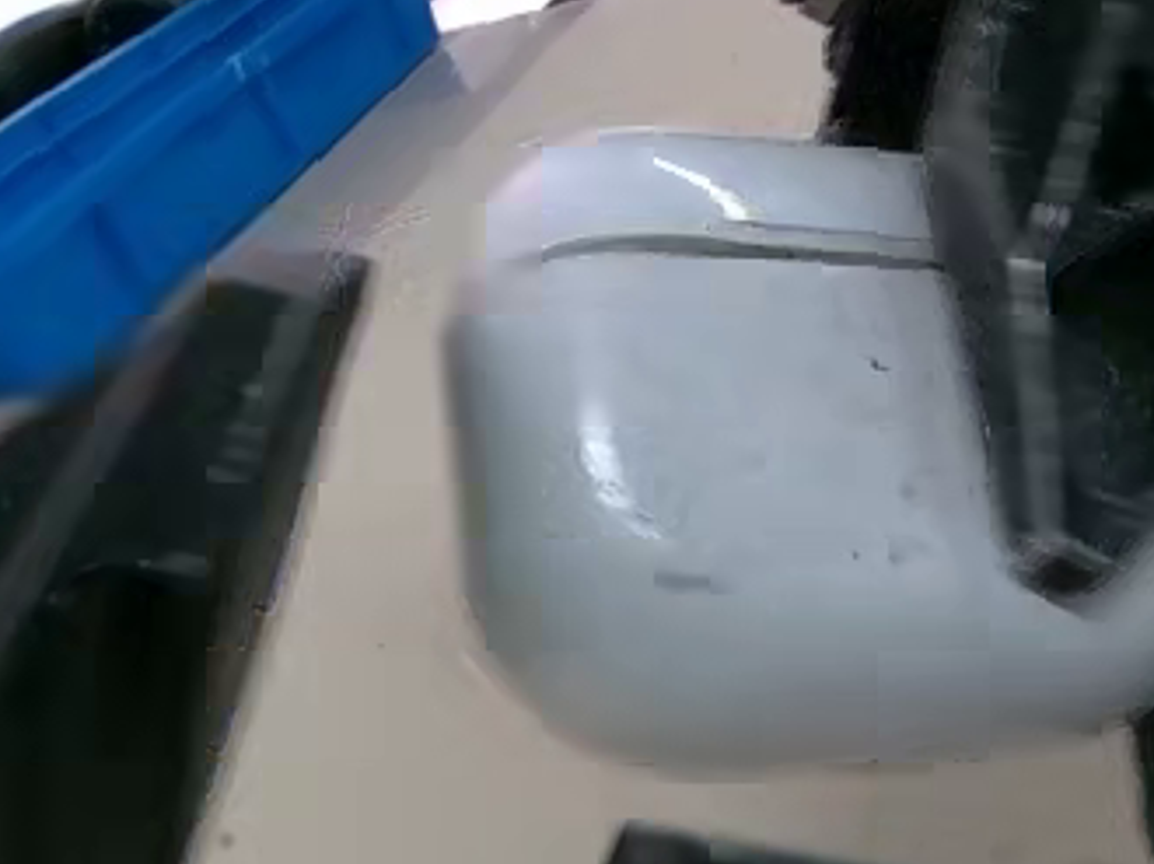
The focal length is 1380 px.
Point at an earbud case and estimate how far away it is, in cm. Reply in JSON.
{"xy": [760, 442], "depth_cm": 8.0}
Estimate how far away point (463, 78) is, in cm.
62.3
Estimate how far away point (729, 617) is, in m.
0.07
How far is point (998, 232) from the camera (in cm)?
8.1
